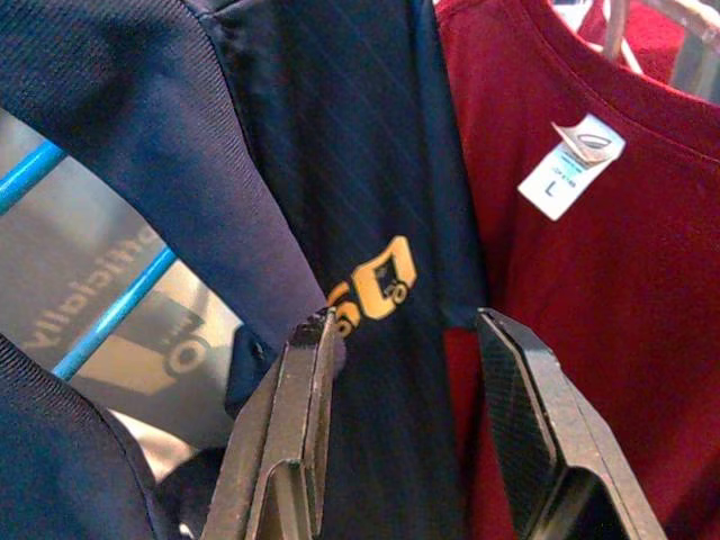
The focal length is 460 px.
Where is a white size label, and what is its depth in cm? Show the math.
Position in the image: (569, 162)
Endpoints: (529, 200), (601, 123)
Size in pixels = sqrt((601 - 529)**2 + (200 - 123)**2) = 105 px
True size ~ 5.6 cm
Depth = focal length * true size / size in pixels = 460 * 5.6 / 105 = 24.5 cm
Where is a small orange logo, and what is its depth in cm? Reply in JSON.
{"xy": [376, 288], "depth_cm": 28.1}
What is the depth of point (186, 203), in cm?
12.4
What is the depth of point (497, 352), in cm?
9.6
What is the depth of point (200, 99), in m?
0.12
